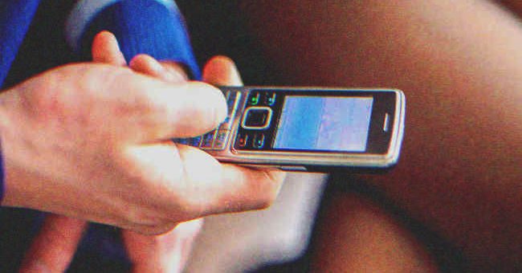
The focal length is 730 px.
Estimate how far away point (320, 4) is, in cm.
33.1
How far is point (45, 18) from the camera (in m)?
0.363
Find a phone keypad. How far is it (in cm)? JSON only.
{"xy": [220, 131], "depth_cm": 30.5}
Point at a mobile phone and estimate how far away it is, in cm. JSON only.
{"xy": [308, 128], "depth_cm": 30.0}
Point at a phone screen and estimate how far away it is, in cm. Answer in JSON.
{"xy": [324, 124], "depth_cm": 30.1}
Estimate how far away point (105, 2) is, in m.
0.347
